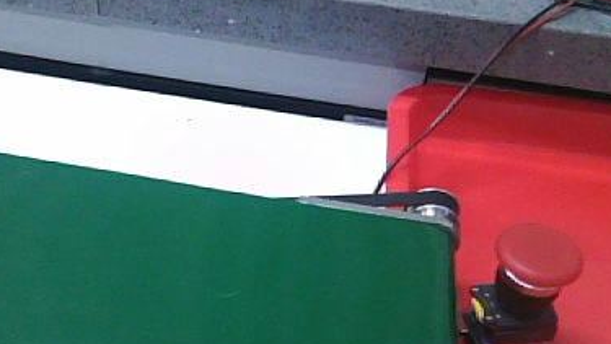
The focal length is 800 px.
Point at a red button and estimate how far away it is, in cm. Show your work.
Pixel: (538, 255)
Endpoints: (523, 224), (555, 288)
Size in pixels = sqrt((555 - 523)^2 + (288 - 224)^2) = 72 px
Physical size ≈ 3.4 cm
Depth = focal length * physical size / size in pixels = 800 * 3.4 / 72 = 37.8 cm
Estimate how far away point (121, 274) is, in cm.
35.7
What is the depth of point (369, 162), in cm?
52.8
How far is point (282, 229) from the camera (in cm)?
38.0
